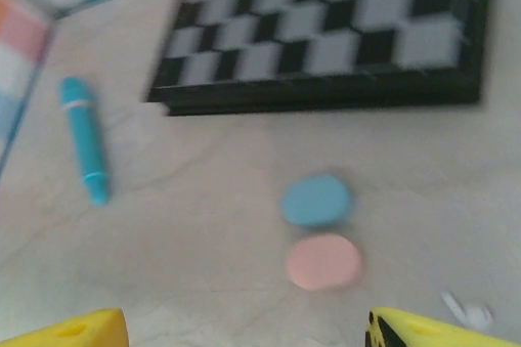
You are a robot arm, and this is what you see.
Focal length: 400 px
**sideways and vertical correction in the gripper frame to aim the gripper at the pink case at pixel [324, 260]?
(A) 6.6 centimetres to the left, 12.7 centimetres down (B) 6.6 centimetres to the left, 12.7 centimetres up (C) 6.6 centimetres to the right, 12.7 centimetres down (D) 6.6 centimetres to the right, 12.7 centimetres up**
(C)

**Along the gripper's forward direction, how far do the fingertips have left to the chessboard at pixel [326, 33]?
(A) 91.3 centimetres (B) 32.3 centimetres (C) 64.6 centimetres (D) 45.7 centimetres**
(B)

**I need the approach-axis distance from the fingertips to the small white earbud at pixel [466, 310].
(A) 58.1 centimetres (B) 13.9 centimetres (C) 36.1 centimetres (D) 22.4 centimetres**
(B)

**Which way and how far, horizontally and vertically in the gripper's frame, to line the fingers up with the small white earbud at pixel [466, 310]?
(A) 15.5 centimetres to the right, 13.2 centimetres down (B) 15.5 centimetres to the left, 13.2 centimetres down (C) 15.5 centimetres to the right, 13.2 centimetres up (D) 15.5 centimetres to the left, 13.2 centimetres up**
(A)

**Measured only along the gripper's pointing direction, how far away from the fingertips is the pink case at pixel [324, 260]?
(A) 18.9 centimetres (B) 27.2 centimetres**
(A)

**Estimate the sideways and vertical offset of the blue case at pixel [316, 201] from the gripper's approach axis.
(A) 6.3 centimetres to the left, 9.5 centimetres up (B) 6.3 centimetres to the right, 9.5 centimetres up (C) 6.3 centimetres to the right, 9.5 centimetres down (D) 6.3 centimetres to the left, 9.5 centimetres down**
(C)

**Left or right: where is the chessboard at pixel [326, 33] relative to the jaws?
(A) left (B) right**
(B)

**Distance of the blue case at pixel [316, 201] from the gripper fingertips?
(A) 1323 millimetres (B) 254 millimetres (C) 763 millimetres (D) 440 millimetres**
(B)

